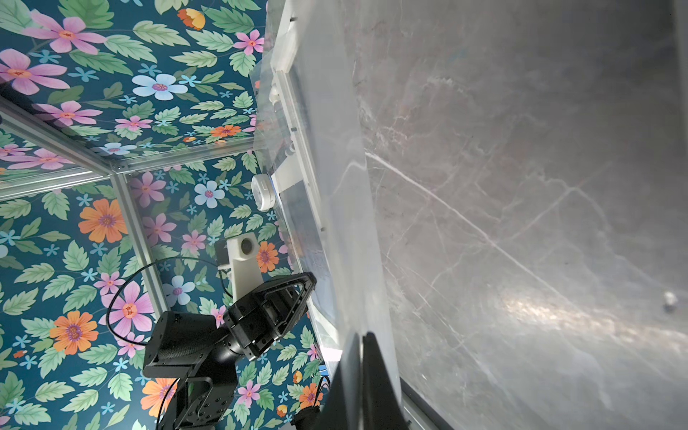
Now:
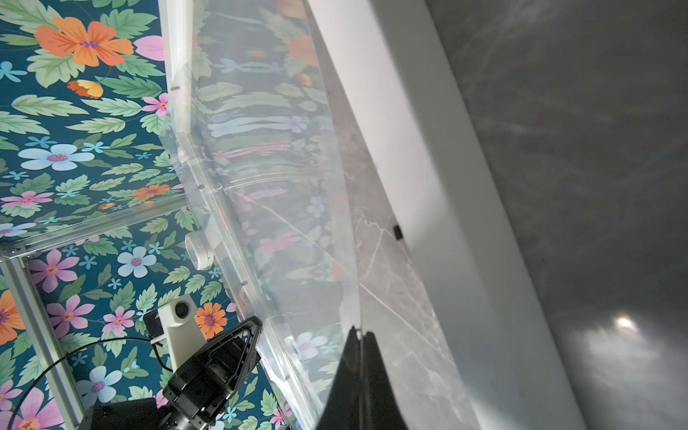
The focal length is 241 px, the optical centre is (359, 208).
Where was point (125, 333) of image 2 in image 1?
[198, 253]
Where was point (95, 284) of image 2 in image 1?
[177, 207]
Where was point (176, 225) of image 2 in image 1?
[242, 166]
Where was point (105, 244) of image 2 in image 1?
[185, 174]
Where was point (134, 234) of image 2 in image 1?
[208, 168]
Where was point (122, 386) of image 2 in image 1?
[195, 295]
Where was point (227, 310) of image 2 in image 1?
[279, 250]
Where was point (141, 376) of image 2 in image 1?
[209, 291]
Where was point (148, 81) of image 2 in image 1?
[244, 15]
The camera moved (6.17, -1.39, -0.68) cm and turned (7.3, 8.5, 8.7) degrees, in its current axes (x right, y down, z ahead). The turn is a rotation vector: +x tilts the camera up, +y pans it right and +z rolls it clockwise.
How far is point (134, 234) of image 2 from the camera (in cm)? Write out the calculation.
Match in image 1: (208, 168)
Lens distortion: small
Corrected for the turn = (208, 168) rotated by (-7.3, -8.5, -8.7) degrees = (152, 225)
Parallax in x = 152 - 134 = 18 px
Pixels from centre = 152 - 359 = -207 px
Depth = (focal length * move right - pixels from centre * move ahead) / parallax = (241 * 6.17 - (-207) * (-0.68)) / 18 = (1486.97 - 140.76) / 18 = 1346.21 / 18 = 74.8 cm
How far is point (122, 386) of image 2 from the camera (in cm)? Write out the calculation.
Match in image 1: (195, 295)
Lens distortion: small, but non-square pixels can throw off triangulation
Depth by eye ~ 65.6 cm
